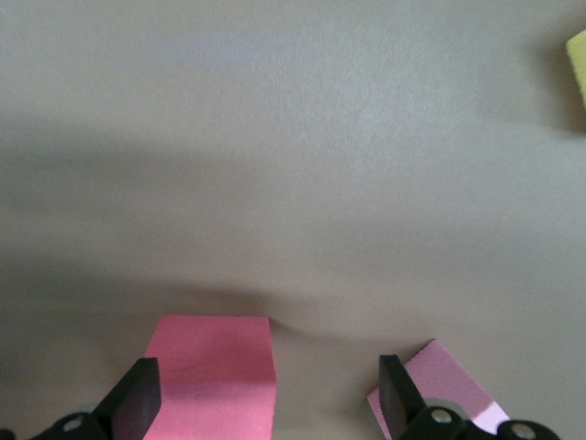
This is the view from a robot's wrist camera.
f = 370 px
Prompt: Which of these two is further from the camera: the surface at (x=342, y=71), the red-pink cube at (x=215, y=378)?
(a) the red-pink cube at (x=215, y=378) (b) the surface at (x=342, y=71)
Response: b

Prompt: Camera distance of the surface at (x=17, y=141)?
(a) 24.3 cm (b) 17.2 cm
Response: b

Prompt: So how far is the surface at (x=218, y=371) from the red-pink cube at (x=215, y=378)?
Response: 0.5 cm

